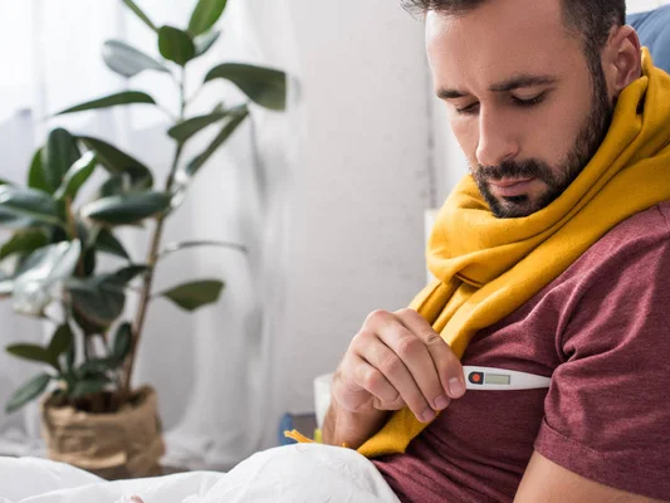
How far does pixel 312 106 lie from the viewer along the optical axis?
2.28 metres

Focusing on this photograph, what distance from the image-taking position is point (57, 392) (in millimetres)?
2077

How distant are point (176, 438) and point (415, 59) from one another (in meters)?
1.33

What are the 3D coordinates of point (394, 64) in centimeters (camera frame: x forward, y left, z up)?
(230, -17, 53)

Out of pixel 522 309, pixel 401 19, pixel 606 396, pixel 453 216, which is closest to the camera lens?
pixel 606 396

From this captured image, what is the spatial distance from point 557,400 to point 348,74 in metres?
1.70

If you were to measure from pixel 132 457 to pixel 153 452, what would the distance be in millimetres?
71

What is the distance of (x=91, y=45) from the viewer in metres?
2.33

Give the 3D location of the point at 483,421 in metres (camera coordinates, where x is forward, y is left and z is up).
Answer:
(0.80, -0.15, -0.17)

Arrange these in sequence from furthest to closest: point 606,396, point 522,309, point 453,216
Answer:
point 453,216 → point 522,309 → point 606,396

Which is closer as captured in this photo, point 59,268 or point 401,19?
point 59,268

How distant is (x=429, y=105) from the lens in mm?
2312

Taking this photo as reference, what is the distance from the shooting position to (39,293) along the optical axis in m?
1.71

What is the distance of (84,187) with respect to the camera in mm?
2413

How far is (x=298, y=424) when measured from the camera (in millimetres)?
2144

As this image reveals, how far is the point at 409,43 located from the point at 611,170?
5.21 ft

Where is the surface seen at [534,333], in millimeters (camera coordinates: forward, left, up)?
(764, -188, -78)

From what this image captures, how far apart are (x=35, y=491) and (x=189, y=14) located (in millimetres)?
1647

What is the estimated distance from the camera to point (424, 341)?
31.5 inches

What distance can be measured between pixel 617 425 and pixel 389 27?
179 cm

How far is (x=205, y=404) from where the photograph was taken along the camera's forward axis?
7.99 ft

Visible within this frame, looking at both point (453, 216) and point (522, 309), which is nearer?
point (522, 309)
